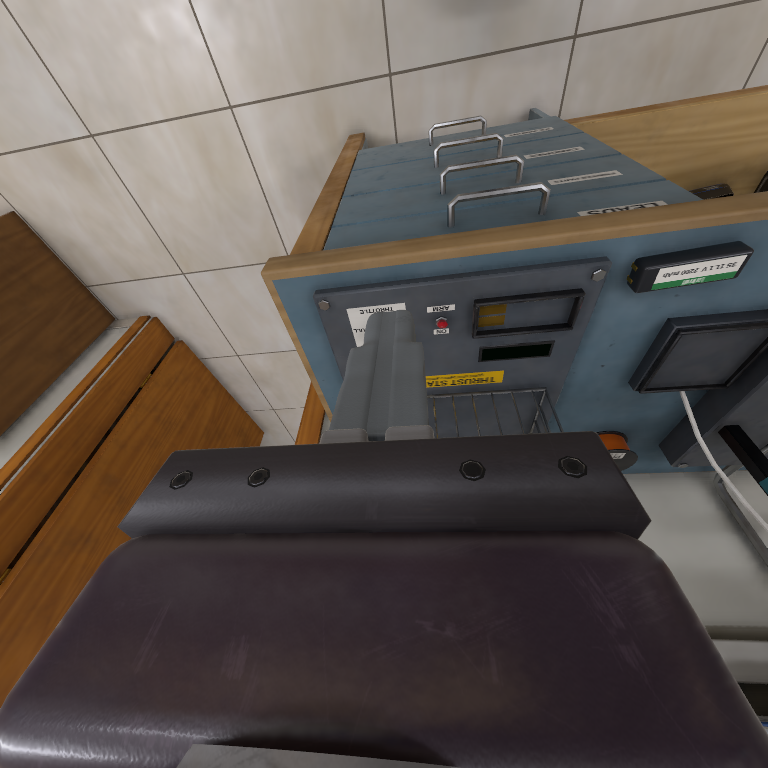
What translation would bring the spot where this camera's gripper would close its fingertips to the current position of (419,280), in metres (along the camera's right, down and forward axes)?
(0.037, -0.100, 0.224)

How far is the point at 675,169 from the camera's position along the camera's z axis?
0.840 m

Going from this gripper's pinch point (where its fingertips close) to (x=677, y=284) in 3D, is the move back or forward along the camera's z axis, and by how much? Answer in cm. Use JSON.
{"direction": "forward", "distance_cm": 19.8}

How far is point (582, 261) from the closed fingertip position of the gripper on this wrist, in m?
0.314

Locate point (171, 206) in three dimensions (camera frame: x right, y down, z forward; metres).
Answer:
(-0.777, -0.649, 1.166)

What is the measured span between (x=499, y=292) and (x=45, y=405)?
1660 mm

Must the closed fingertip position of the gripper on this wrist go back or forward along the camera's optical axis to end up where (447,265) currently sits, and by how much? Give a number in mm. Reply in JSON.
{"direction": "forward", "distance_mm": 218}

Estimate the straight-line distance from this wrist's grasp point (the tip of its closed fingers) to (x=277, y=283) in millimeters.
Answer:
297

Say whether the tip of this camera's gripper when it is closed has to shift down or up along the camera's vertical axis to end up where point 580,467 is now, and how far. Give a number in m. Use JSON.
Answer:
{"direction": "down", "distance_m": 0.037}

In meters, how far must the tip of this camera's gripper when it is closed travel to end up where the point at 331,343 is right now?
0.304

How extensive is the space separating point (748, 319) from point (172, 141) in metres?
1.462

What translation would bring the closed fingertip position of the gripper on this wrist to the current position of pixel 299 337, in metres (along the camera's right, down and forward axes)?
(-0.126, -0.045, 0.307)

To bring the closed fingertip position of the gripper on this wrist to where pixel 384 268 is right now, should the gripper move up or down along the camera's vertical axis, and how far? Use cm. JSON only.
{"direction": "up", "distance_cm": 11.4}

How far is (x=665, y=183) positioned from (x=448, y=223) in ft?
0.978

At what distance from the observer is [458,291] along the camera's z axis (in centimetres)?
37.6

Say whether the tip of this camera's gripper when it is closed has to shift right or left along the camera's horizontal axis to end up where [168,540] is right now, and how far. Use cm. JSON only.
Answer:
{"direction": "left", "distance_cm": 4.4}

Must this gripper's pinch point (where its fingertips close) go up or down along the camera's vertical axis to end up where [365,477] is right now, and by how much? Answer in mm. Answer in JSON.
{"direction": "down", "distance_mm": 40}

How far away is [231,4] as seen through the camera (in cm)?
80.3

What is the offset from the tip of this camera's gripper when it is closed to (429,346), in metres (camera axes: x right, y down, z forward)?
(0.058, -0.030, 0.290)

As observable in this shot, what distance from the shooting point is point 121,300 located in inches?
58.37
